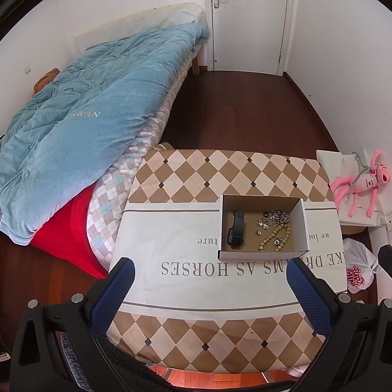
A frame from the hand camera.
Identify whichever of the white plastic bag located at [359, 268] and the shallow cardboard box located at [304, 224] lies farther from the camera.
The white plastic bag is farther.
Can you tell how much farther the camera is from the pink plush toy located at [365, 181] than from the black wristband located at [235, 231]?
It's 25.6 cm farther away.
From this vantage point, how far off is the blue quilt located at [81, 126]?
It's roughly 41.0 cm from the lens.
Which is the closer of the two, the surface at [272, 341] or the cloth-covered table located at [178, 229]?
The surface at [272, 341] is nearer.
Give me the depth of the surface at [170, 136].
The surface at [170, 136] sits about 127.2 cm away.
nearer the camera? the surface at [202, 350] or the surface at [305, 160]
That's the surface at [202, 350].
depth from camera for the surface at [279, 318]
Its depth is about 29.2 cm.
